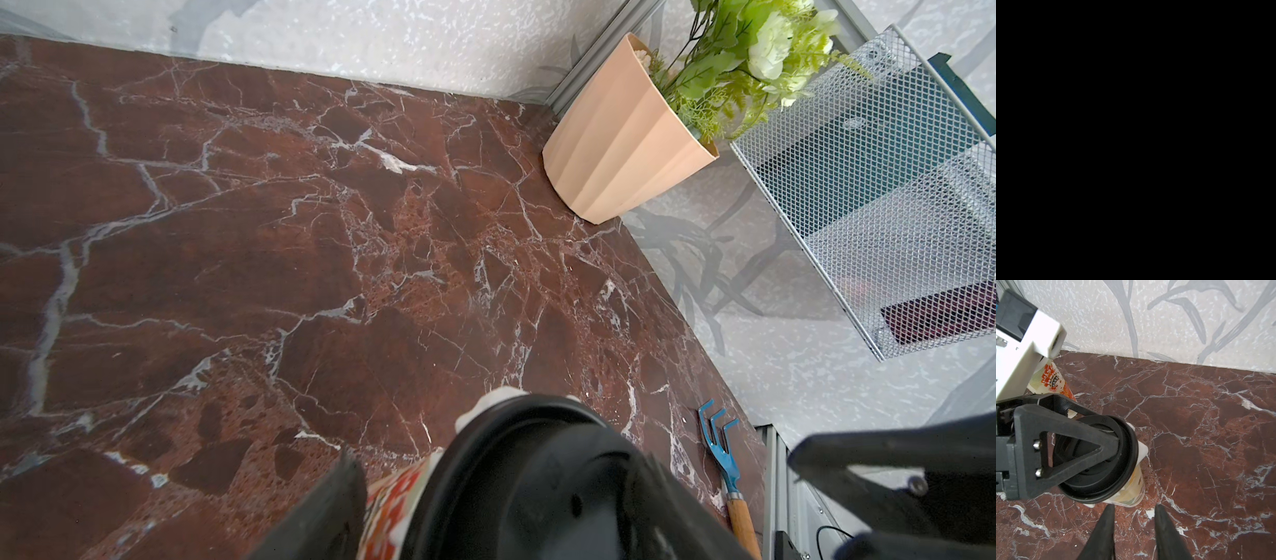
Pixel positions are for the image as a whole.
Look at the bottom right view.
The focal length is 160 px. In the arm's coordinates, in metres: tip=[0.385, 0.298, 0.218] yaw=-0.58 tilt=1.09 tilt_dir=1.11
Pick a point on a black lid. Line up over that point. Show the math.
Black lid: pixel (1096, 488)
Spot straight below the gripper: (1161, 530)
Offset right in the picture ≈ -0.042 m
Offset up in the picture ≈ 0.023 m
Picture right, in the arm's axes = (cos(yaw), sin(yaw)) = (cos(-0.58), sin(-0.58)) = (0.836, -0.548)
Picture up, in the arm's axes = (-sin(yaw), cos(yaw)) = (0.548, 0.836)
Move = offset right × picture right + offset up × picture up = -0.042 × (0.836, -0.548) + 0.023 × (0.548, 0.836) = (-0.023, 0.042) m
Target = tip + move = (0.385, 0.298) + (-0.023, 0.042) = (0.362, 0.340) m
Length of the move = √((-0.023)² + 0.042²) = 0.048 m
Lined up already (within 0.02 m)? 0.048 ≥ 0.02, so no
